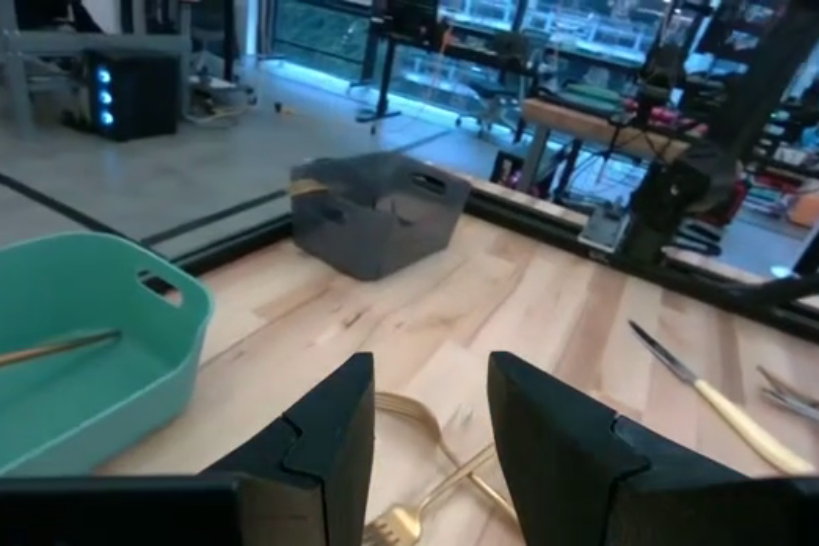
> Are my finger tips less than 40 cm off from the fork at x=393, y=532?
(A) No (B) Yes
B
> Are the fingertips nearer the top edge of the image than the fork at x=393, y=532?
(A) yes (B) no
A
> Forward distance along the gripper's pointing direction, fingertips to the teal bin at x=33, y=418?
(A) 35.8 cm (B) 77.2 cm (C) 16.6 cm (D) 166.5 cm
C
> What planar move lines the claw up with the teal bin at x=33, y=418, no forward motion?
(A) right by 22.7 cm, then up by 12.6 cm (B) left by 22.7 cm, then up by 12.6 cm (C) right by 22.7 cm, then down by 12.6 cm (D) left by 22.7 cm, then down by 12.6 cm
D
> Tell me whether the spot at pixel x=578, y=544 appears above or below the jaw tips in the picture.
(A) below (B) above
A
